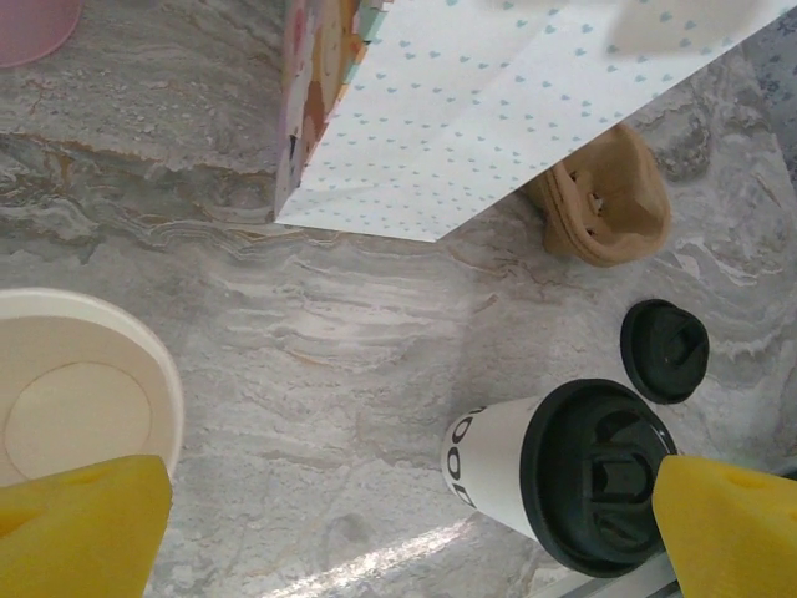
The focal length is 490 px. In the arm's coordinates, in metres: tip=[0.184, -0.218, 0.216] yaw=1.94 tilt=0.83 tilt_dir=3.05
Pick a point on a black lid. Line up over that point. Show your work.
Black lid: at (595, 445)
Spot straight below the gripper: (252, 451)
Offset right in the picture ≈ 0.127 m
Offset up in the picture ≈ 0.004 m
Picture right, in the arm's axes = (cos(yaw), sin(yaw)) = (cos(1.94), sin(1.94)) = (-0.361, 0.933)
Picture up, in the arm's axes = (-sin(yaw), cos(yaw)) = (-0.933, -0.361)
Move = offset right * picture right + offset up * picture up = 0.127 * (-0.361, 0.933) + 0.004 * (-0.933, -0.361) = (-0.050, 0.117) m
New position = tip + move = (0.184, -0.218) + (-0.050, 0.117) = (0.134, -0.101) m
Length of the move = sqrt((-0.050)^2 + 0.117^2) = 0.127 m
Lined up to begin with (within 0.02 m)? 0.127 >= 0.02, so no
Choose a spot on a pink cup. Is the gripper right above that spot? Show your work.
Pink cup: at (34, 25)
Spot straight below the gripper: (252, 451)
Offset right in the picture ≈ -0.136 m
Offset up in the picture ≈ 0.224 m
Picture right, in the arm's axes = (cos(yaw), sin(yaw)) = (cos(1.94), sin(1.94)) = (-0.361, 0.933)
Picture up, in the arm's axes = (-sin(yaw), cos(yaw)) = (-0.933, -0.361)
Move = offset right * picture right + offset up * picture up = -0.136 * (-0.361, 0.933) + 0.224 * (-0.933, -0.361) = (-0.160, -0.208) m
New position = tip + move = (0.184, -0.218) + (-0.160, -0.208) = (0.024, -0.426) m
Length of the move = sqrt((-0.160)^2 + (-0.208)^2) = 0.262 m
Lined up (within 0.02 m)? 0.262 >= 0.02, so no
